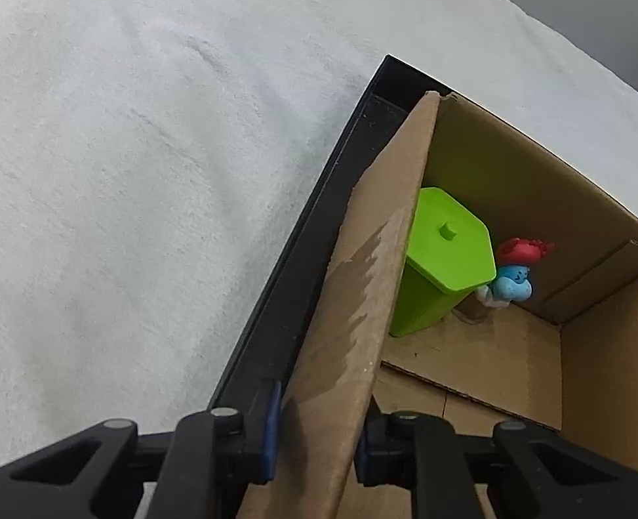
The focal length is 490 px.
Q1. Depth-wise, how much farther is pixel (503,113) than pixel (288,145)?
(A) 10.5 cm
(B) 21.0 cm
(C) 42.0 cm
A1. (A)

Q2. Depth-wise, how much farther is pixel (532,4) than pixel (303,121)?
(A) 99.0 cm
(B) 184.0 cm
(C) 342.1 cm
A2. (A)

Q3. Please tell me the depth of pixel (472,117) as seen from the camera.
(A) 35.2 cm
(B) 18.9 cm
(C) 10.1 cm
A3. (B)

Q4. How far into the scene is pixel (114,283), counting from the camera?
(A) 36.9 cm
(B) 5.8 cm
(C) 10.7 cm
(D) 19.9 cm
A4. (D)

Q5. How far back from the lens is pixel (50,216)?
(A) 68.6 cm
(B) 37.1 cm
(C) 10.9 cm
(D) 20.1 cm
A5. (D)

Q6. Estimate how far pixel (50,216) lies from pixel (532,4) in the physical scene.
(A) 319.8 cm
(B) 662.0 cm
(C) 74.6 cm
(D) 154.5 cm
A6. (D)

